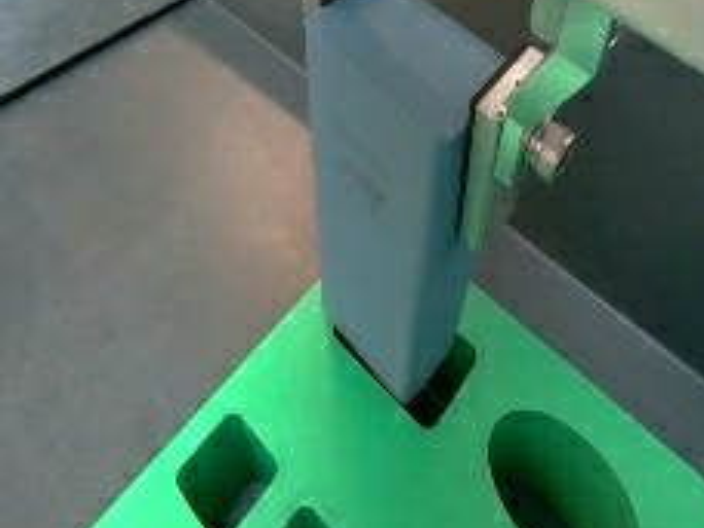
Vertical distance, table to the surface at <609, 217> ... 1.3 inches
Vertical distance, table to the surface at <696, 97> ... 3.6 inches
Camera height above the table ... 8.5 inches
